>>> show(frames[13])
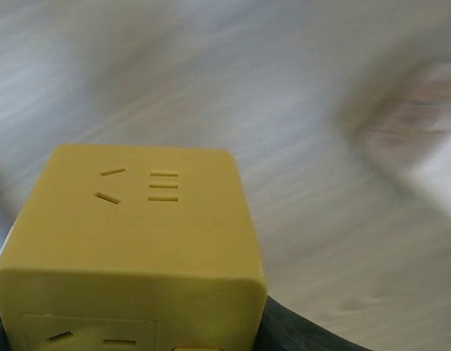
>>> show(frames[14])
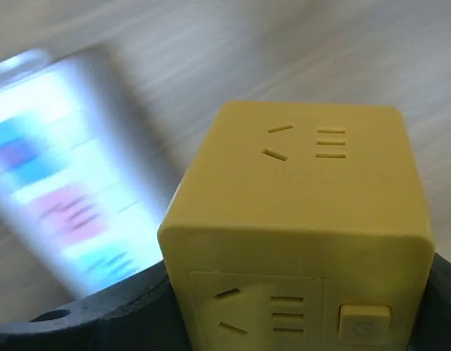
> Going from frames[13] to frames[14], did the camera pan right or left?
Left
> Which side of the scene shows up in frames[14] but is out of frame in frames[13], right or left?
Left
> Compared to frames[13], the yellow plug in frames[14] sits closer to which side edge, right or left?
Right
